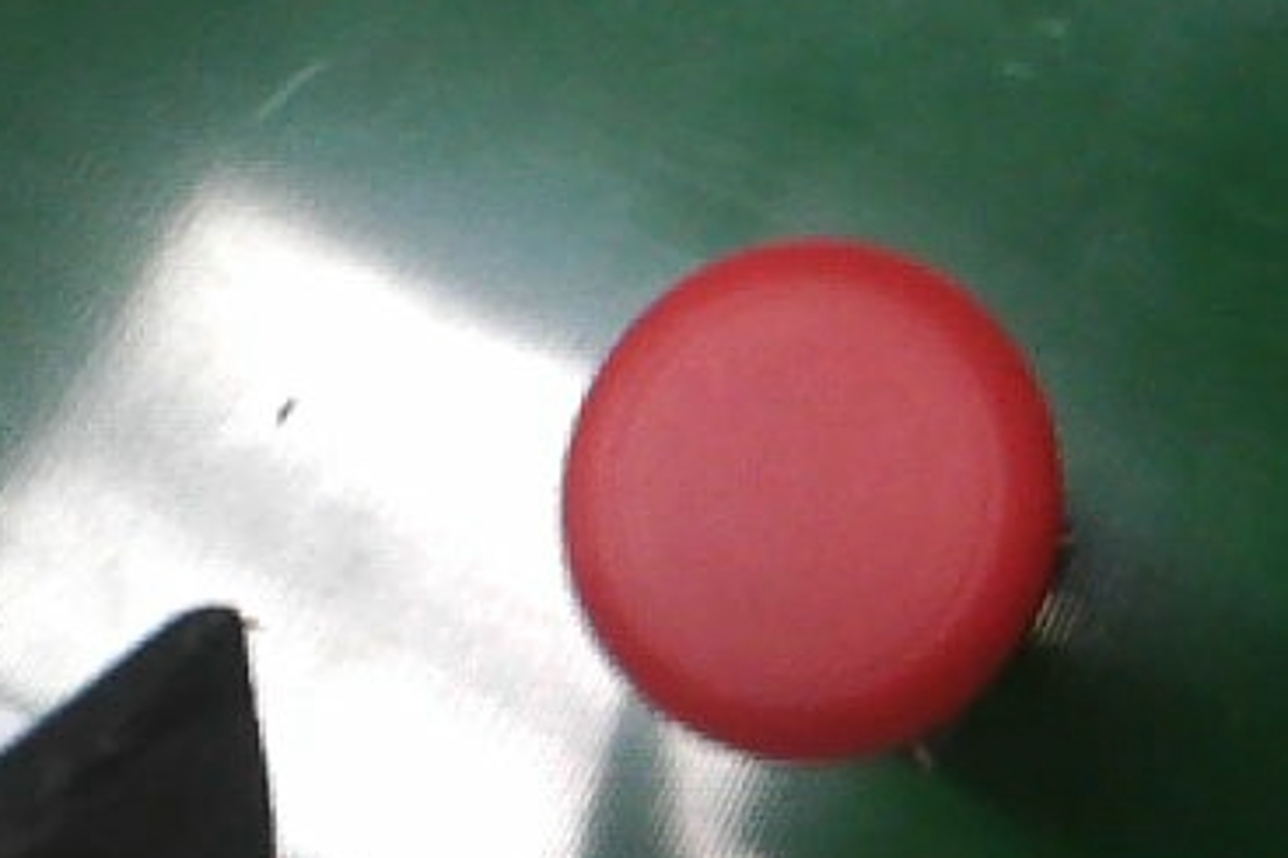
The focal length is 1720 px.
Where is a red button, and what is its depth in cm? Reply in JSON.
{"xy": [813, 457], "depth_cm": 11.2}
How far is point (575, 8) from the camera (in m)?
0.222
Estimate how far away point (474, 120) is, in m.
0.219
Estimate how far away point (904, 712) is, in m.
0.109
